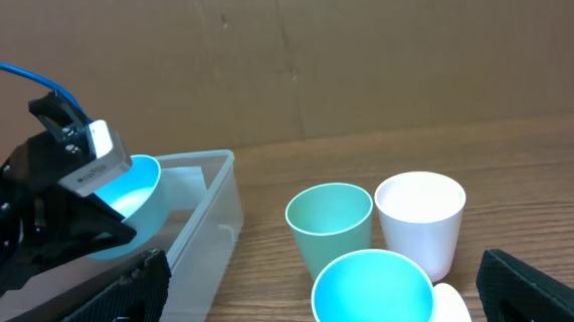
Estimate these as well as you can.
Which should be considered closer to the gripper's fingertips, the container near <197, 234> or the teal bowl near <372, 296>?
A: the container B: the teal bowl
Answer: B
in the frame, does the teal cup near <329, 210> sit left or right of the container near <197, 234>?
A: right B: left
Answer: A
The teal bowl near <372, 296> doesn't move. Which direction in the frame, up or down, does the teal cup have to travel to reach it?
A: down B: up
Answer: A
